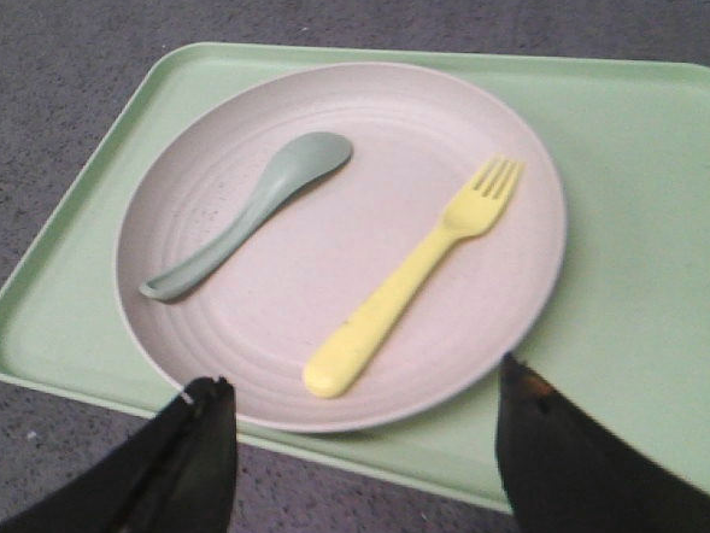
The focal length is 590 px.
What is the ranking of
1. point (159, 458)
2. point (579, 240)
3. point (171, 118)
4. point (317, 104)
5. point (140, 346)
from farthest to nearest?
point (171, 118) > point (317, 104) > point (579, 240) > point (140, 346) > point (159, 458)

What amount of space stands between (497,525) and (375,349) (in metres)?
0.090

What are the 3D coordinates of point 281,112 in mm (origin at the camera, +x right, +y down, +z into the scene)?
(-45, -95, 364)

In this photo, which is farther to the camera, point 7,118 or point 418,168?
point 7,118

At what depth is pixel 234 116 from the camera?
1.170 ft

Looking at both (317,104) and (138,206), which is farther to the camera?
(317,104)

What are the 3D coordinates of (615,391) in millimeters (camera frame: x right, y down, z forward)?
(110, 53, 255)

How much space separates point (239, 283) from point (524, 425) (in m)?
0.234

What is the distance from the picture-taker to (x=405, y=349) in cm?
28.1

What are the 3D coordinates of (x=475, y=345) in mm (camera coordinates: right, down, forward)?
(54, 36, 270)

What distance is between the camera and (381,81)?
1.172 ft

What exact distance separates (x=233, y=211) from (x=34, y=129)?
0.615 feet

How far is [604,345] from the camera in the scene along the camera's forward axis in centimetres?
26.7

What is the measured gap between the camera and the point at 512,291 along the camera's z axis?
0.284 meters

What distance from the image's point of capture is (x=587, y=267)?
0.291 metres

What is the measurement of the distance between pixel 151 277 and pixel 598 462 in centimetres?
26.7

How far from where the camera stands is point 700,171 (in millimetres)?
311

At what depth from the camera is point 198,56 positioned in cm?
42.9

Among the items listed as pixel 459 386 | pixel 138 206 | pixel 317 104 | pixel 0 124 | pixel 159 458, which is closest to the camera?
pixel 159 458

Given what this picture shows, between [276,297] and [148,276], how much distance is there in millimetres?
67

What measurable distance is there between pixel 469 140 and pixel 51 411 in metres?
0.261

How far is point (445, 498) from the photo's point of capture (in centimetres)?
24.3
